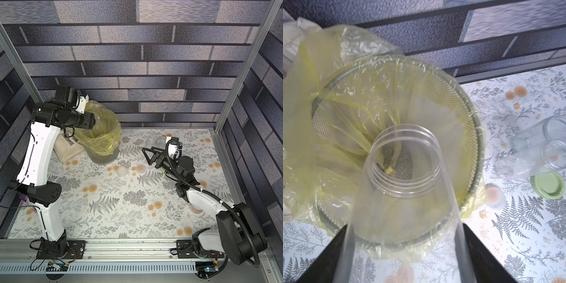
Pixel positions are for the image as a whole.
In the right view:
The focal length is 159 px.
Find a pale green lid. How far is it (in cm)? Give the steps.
Position in the image: (547, 183)
Edge pixels: (534, 189), (564, 183)
Size in pixels = sqrt((564 - 534)^2 + (189 - 183)^2) = 31 px
True size ≈ 8.4 cm
Distance from the camera = focal length * true size / size in pixels = 159 * 8.4 / 31 = 43.1 cm
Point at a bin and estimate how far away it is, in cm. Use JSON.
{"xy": [474, 122], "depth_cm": 20.5}
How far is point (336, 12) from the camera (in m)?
0.299
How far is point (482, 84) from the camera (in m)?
0.526
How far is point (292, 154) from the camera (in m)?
0.144
